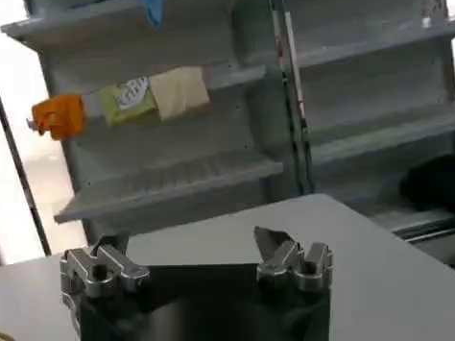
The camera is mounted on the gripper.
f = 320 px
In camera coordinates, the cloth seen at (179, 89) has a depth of 1148 mm.
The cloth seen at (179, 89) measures 183 mm across.
